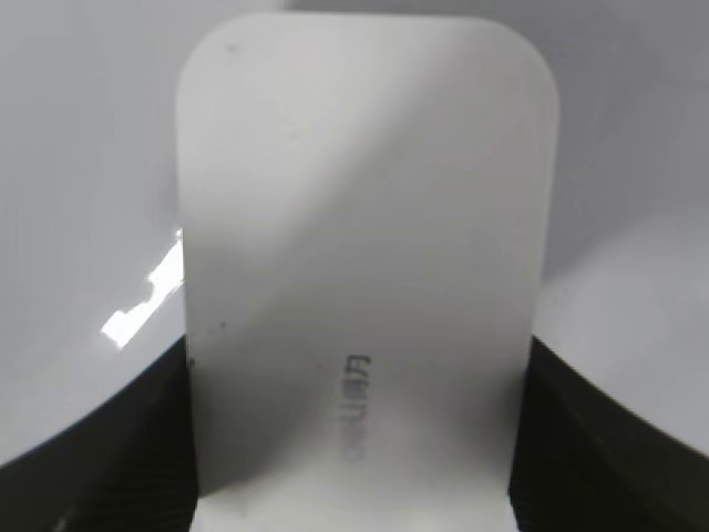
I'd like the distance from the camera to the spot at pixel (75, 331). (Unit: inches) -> About 7 in.
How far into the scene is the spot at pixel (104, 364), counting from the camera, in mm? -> Estimated at 179 mm.
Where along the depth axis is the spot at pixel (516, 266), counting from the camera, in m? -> Approximately 0.10 m.
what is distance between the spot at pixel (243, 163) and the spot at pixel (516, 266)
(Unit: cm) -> My estimate is 5 cm.
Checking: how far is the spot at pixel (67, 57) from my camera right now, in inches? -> The spot at pixel (67, 57) sits about 6 in away.
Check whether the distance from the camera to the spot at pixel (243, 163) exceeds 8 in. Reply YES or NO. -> NO
